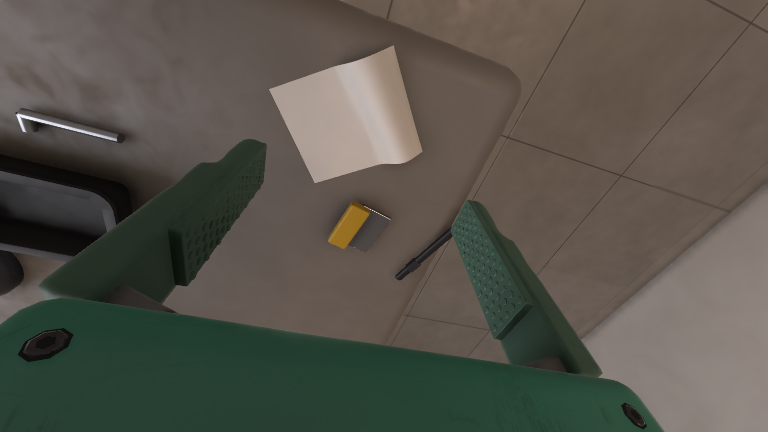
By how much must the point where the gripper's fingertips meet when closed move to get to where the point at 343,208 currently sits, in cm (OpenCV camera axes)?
(-4.0, 0.4, 18.0)

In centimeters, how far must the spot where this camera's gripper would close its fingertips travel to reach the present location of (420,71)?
16.2

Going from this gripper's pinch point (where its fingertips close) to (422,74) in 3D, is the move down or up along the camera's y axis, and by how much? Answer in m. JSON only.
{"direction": "up", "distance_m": 0.116}

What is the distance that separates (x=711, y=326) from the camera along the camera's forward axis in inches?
49.35

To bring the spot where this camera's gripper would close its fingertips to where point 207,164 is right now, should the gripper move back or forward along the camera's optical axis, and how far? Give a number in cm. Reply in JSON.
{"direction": "back", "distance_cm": 4.7}

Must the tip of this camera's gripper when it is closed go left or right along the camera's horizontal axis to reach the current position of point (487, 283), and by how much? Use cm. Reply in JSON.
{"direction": "right", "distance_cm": 5.1}

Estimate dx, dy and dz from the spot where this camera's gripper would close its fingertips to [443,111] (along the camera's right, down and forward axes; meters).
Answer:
(0.066, -0.089, 0.123)

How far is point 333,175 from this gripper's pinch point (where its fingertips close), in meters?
0.166

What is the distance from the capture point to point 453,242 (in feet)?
4.336

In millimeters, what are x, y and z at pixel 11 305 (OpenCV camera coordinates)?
(-533, 128, 394)

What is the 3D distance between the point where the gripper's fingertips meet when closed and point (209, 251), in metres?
0.077

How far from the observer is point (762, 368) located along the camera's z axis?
1091 mm

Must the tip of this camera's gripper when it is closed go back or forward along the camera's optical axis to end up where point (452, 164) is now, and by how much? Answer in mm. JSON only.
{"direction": "forward", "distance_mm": 154}

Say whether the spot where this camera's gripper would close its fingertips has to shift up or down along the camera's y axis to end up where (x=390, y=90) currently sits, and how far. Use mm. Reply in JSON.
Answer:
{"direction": "up", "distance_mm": 99}

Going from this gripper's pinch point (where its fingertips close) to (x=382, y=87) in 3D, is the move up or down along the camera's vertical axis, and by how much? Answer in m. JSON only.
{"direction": "up", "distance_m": 0.099}

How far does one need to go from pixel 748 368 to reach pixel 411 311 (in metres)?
1.410

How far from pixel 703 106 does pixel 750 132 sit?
27.2 cm

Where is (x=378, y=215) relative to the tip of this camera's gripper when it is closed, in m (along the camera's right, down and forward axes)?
(0.002, 0.012, 0.181)

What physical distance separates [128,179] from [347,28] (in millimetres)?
278

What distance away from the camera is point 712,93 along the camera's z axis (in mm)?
986
